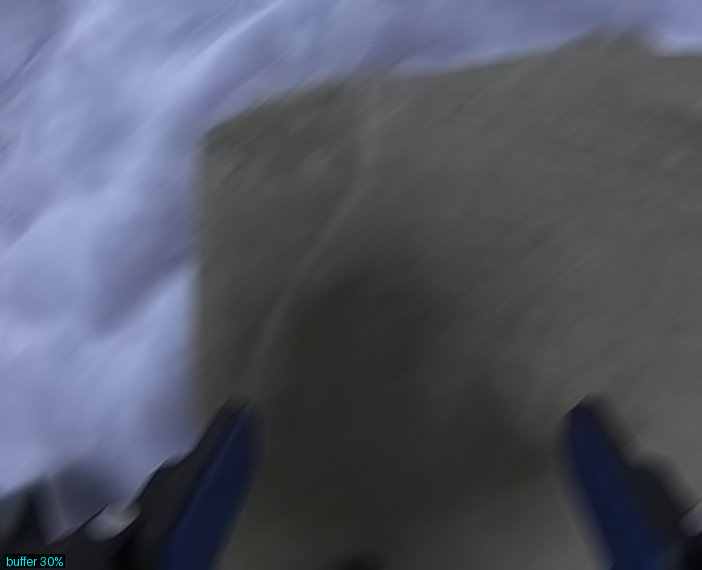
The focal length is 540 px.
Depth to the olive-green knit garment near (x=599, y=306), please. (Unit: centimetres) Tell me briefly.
Depth: 18.7 cm.
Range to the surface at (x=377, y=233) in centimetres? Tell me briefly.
It's 20.3 cm away.
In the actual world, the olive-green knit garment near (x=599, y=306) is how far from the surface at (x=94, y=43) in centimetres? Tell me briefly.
Just about 26.1 cm.
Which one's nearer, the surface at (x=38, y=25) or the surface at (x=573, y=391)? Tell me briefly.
The surface at (x=573, y=391) is closer.
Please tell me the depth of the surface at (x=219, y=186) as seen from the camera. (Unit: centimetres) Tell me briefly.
Looks like 20.8 cm.
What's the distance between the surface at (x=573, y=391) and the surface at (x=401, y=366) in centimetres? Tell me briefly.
Somewhere around 6.6 cm.
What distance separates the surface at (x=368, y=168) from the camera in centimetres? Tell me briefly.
20.5 cm.
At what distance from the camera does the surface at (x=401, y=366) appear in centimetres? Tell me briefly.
20.0 cm, roughly.
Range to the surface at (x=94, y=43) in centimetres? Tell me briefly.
23.0 cm or so.
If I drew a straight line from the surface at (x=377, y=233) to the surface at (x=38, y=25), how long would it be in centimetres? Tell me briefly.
About 22.3 cm.
